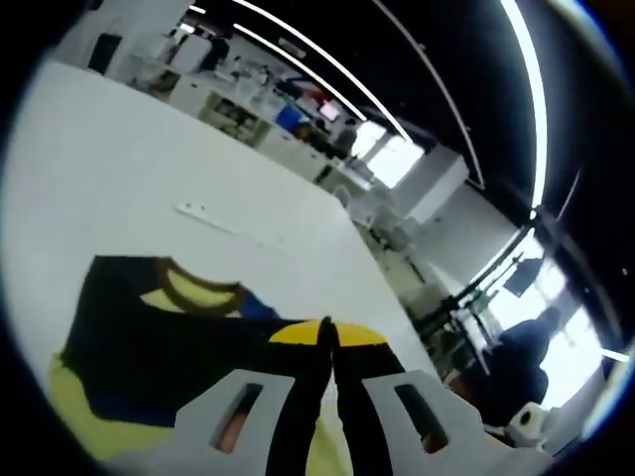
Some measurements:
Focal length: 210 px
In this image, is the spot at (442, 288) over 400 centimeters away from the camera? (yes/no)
No
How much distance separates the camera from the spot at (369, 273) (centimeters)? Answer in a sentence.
Relative to the camera, the spot at (369, 273) sits at a depth of 72.6 centimeters.
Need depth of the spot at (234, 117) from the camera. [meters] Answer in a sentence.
The estimated depth of the spot at (234, 117) from the camera is 3.821 meters.
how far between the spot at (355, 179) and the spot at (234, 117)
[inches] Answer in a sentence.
The Euclidean distance from the spot at (355, 179) to the spot at (234, 117) measures 124.1 inches.
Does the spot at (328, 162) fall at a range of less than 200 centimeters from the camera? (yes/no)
No
